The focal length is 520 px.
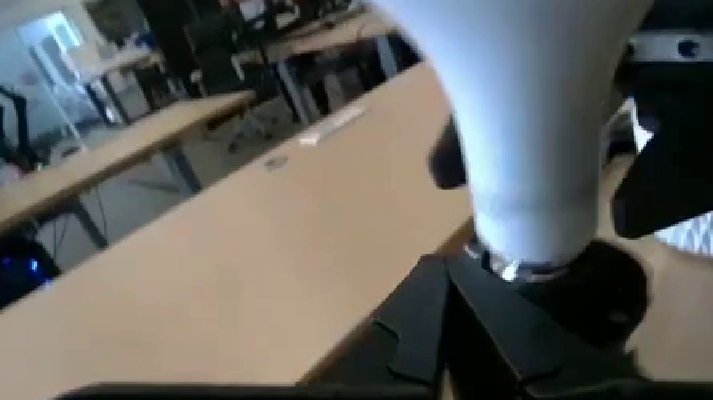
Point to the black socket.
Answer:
[598, 295]

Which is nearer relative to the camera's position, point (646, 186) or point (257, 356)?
point (646, 186)

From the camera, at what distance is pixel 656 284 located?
40.5 centimetres

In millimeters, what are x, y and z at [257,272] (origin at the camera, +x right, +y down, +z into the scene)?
(-136, 101, 737)

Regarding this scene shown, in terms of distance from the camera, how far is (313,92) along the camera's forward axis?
362.0 cm

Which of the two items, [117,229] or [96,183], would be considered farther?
[117,229]

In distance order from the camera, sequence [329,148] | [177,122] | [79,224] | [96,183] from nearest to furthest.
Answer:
[329,148] → [96,183] → [177,122] → [79,224]

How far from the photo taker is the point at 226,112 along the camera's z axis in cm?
217.4

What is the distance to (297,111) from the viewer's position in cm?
353.3

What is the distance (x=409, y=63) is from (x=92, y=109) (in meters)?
3.518

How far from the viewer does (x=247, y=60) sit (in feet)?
11.926

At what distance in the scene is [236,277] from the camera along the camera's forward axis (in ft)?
2.445

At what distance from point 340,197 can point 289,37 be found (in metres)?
2.732

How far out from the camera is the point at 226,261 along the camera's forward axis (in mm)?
807

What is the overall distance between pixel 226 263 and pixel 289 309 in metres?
0.217

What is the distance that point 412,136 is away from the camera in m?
1.000

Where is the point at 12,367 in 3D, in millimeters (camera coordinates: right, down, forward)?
(-471, 230, 754)

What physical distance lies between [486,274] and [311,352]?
46.9 cm
